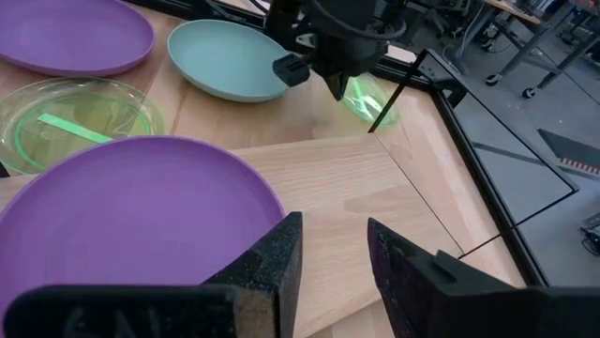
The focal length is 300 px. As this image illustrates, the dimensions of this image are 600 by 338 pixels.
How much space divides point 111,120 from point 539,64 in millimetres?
3975

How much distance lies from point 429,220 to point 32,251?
36.5 cm

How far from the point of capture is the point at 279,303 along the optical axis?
6.4 centimetres

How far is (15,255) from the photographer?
0.19 meters

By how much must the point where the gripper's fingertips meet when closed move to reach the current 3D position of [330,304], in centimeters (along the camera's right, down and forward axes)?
(1.4, 9.3, 14.4)

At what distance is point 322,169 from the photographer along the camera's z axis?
35.3cm

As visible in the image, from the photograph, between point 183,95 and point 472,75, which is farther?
point 472,75

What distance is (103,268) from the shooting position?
21.1cm

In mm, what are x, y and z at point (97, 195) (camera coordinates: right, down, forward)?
(-161, 20, 239)

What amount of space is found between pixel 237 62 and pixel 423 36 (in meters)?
3.31

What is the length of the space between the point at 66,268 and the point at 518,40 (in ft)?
12.96

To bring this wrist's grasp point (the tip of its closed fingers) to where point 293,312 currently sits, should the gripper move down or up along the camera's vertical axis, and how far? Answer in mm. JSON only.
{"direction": "down", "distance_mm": 21}

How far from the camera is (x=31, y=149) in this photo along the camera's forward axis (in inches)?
11.38

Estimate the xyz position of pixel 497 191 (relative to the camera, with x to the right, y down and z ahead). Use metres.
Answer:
(0.317, 0.033, 0.488)

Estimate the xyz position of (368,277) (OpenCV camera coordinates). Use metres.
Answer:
(0.063, 0.099, 0.282)

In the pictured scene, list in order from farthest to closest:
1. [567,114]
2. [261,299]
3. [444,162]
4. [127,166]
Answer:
[567,114], [444,162], [127,166], [261,299]

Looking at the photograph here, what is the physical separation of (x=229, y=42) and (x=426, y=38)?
328.9 cm

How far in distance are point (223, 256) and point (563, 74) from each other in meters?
5.24

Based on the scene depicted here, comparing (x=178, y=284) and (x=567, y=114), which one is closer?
(x=178, y=284)

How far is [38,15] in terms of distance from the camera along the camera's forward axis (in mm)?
388

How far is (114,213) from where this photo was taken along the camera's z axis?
0.24 metres

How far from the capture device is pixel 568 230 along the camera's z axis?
2037 mm

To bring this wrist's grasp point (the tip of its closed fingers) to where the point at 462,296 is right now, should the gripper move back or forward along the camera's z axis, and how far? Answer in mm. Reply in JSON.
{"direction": "back", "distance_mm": 57}

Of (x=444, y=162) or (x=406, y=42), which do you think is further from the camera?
(x=406, y=42)

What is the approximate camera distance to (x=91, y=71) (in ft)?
1.15

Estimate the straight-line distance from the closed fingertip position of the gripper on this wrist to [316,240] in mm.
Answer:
186

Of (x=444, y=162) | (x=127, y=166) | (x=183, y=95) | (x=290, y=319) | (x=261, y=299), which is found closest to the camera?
(x=261, y=299)
